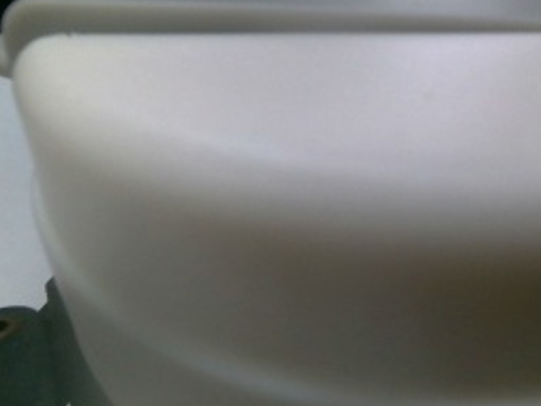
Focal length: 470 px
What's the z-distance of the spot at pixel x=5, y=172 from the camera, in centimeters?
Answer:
27.0 cm.
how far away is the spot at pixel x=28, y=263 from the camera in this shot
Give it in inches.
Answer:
8.4 in.
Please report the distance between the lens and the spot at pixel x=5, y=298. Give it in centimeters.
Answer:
19.9 cm.
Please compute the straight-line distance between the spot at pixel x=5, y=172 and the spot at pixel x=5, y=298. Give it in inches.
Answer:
3.9 in.
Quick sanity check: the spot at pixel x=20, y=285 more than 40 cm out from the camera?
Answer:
Nope.
